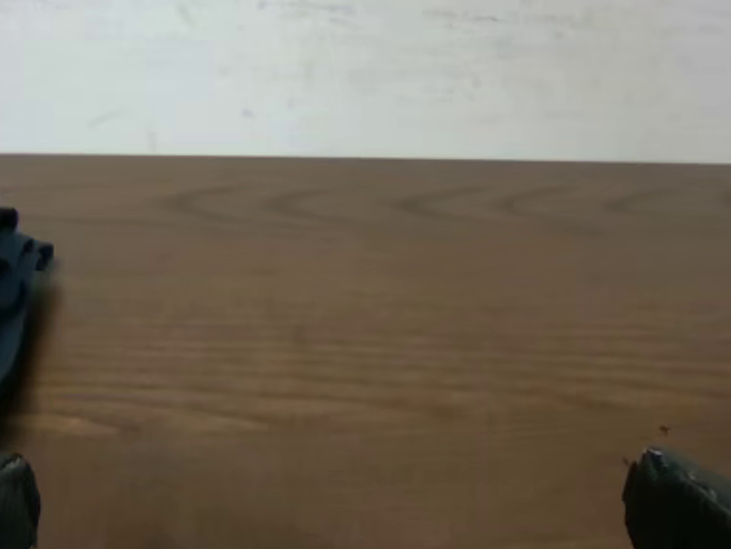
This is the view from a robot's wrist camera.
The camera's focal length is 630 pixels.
What's the z-distance of pixel 254,308 from the camera?
=> Around 404mm.
1000mm: is pixel 666,221 farther than that from the camera? Write 1 for yes and 0 for no.
=> 0
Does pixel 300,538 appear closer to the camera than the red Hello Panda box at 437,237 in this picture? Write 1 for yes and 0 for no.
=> The camera can't see the red Hello Panda box from here.
how far apart the pale wall at 388,14 and pixel 282,457
=> roughly 411mm
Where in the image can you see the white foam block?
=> I don't see a white foam block.
